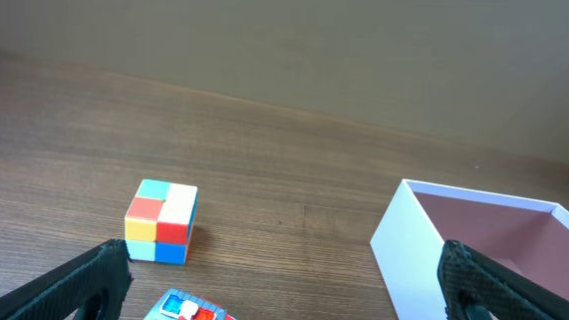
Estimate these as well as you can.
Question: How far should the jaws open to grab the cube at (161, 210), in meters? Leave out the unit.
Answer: 0.052

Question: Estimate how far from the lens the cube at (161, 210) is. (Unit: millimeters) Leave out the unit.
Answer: 262

